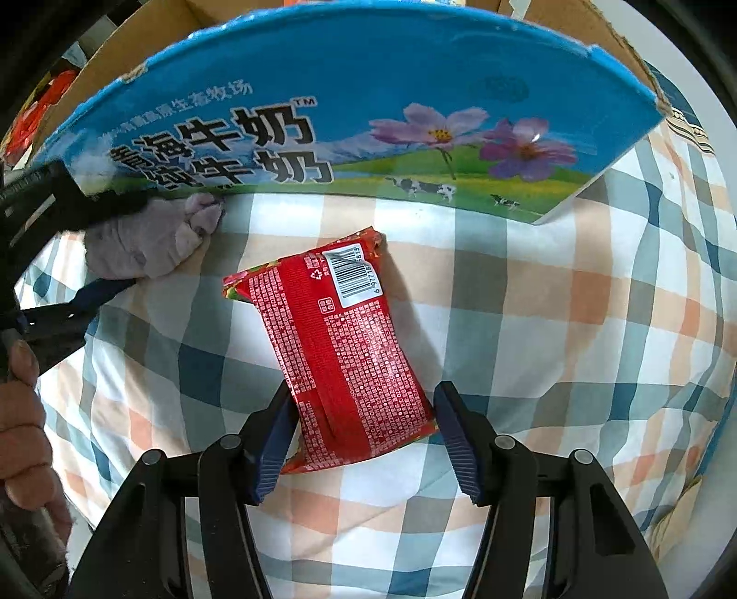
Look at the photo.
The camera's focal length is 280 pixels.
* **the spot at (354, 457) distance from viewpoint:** 0.103 m.
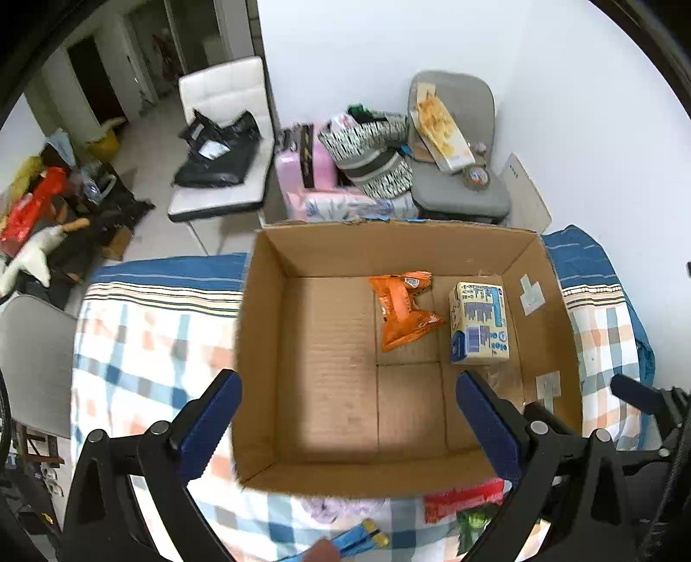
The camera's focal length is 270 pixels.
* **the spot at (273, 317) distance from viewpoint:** 0.306 m.
